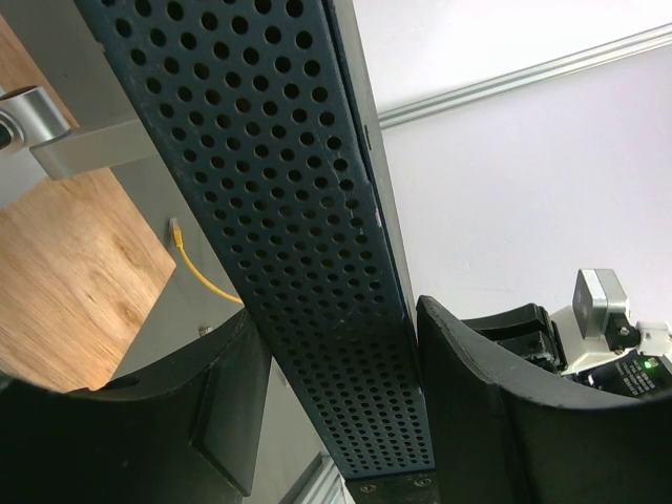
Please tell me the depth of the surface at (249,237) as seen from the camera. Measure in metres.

about 0.100 metres

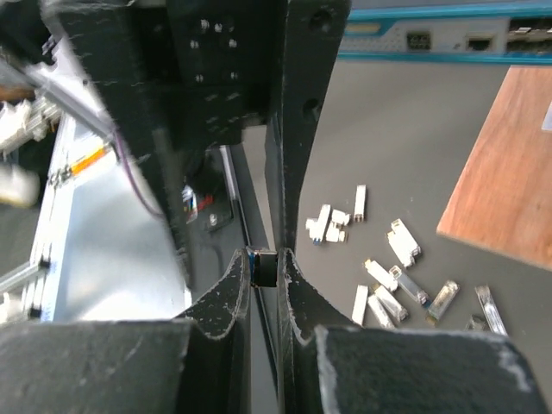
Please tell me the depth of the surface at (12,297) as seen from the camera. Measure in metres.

about 0.795 metres

